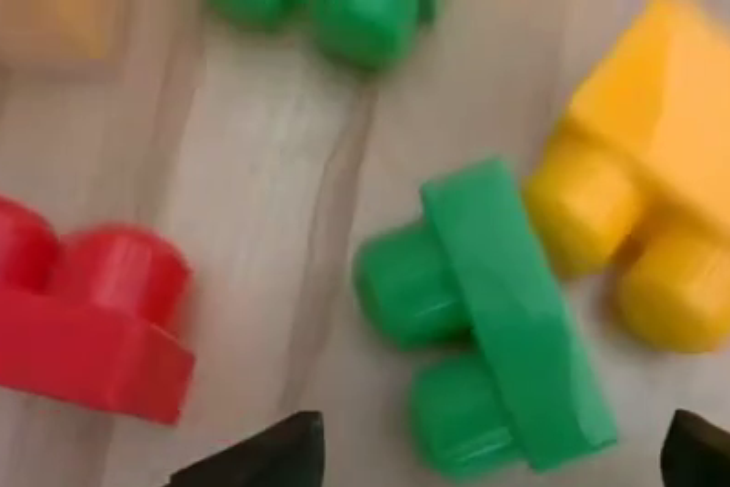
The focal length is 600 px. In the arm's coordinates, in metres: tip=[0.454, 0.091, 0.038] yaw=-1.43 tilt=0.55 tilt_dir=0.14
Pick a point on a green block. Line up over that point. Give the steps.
Green block: pixel (487, 345)
Spot straight below the gripper: (495, 434)
Gap right in the image ~ -0.002 m
Gap up in the image ~ 0.016 m
Image right, in the arm's axes = (cos(yaw), sin(yaw)) = (cos(-1.43), sin(-1.43)) = (0.140, -0.990)
Image up, in the arm's axes = (-sin(yaw), cos(yaw)) = (0.990, 0.140)
Move = gap right * image right + gap up * image up = -0.002 * (0.140, -0.990) + 0.016 * (0.990, 0.140) = (0.016, 0.004) m
New position = tip + move = (0.454, 0.091) + (0.016, 0.004) = (0.470, 0.095) m
Distance to move = sqrt(0.016**2 + 0.004**2) = 0.016 m
Lined up already (within 0.02 m)? 0.016 < 0.02, so yes
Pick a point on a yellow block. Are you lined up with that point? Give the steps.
Yellow block: pixel (707, 165)
Spot straight below the gripper: (495, 434)
Gap right in the image ~ 0.044 m
Gap up in the image ~ 0.054 m
Image right, in the arm's axes = (cos(yaw), sin(yaw)) = (cos(-1.43), sin(-1.43)) = (0.140, -0.990)
Image up, in the arm's axes = (-sin(yaw), cos(yaw)) = (0.990, 0.140)
Move = gap right * image right + gap up * image up = 0.044 * (0.140, -0.990) + 0.054 * (0.990, 0.140) = (0.060, -0.036) m
New position = tip + move = (0.454, 0.091) + (0.060, -0.036) = (0.514, 0.055) m
Distance to move = sqrt(0.060**2 + (-0.036)**2) = 0.070 m
Lined up (within 0.02 m)? 0.070 >= 0.02, so no
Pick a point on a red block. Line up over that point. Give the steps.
Red block: pixel (30, 312)
Spot straight below the gripper: (495, 434)
Gap right in the image ~ -0.090 m
Gap up in the image ~ 0.022 m
Image right, in the arm's axes = (cos(yaw), sin(yaw)) = (cos(-1.43), sin(-1.43)) = (0.140, -0.990)
Image up, in the arm's axes = (-sin(yaw), cos(yaw)) = (0.990, 0.140)
Move = gap right * image right + gap up * image up = -0.090 * (0.140, -0.990) + 0.022 * (0.990, 0.140) = (0.009, 0.092) m
New position = tip + move = (0.454, 0.091) + (0.009, 0.092) = (0.463, 0.183) m
Distance to move = sqrt(0.009**2 + 0.092**2) = 0.092 m
Lined up already (within 0.02 m)? 0.092 >= 0.02, so no
